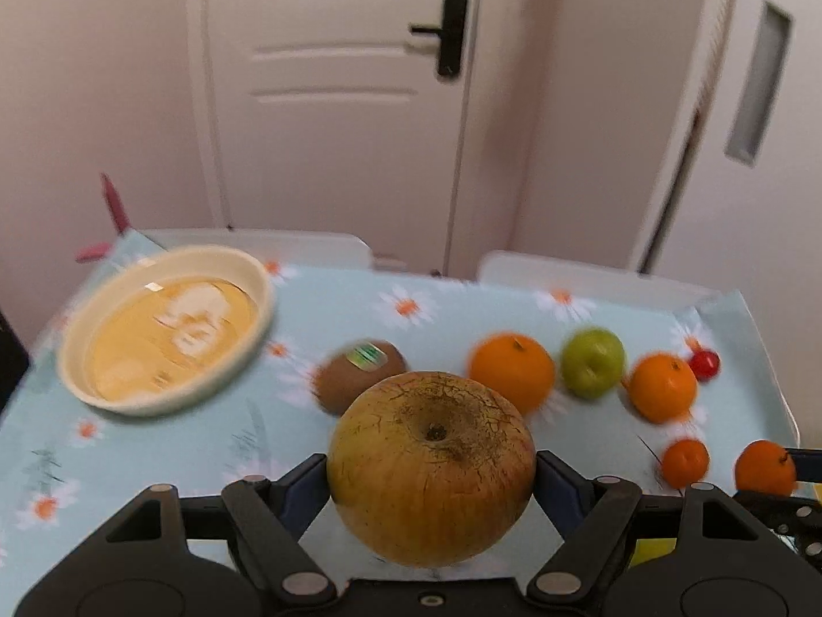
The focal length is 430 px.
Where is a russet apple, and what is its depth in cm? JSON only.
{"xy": [432, 468], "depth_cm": 11.8}
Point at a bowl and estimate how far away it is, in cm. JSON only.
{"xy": [167, 333], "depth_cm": 32.5}
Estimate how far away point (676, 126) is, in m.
0.33
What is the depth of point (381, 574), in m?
0.22
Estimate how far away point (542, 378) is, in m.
0.28
